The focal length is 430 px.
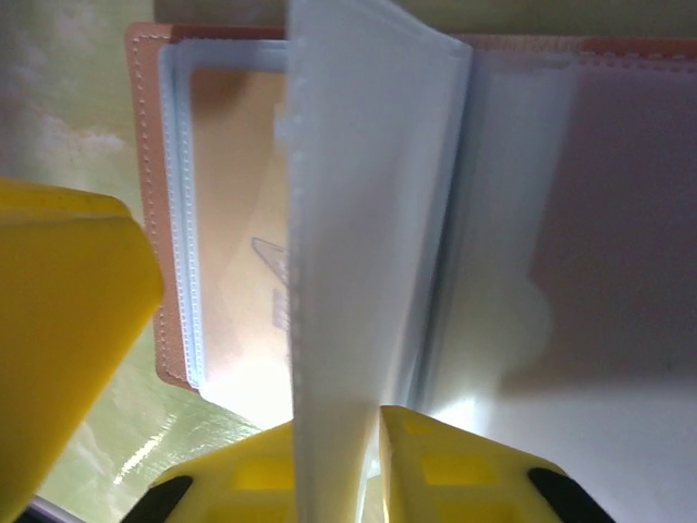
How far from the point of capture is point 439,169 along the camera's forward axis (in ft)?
0.270

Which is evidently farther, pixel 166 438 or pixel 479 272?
pixel 166 438

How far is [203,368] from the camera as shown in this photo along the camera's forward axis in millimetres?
122

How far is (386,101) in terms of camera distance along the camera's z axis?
0.197 feet

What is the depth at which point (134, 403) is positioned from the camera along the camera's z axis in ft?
0.534

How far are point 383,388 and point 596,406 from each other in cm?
4.4

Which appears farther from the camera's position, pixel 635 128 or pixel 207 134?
pixel 207 134

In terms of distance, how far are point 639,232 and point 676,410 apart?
1.38 inches

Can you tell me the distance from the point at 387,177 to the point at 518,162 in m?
0.030

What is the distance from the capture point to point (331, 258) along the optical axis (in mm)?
58

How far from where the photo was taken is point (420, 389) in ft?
0.344

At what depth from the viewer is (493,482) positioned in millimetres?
63

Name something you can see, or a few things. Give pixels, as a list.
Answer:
- clear sleeve (359, 218)

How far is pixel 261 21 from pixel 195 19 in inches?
0.75

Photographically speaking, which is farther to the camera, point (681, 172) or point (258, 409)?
point (258, 409)

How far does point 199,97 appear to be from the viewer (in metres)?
0.092

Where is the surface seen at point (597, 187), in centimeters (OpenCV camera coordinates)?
(4.5, -1.4, 7.7)

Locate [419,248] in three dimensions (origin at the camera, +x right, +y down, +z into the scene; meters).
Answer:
(0.014, -0.003, 0.085)
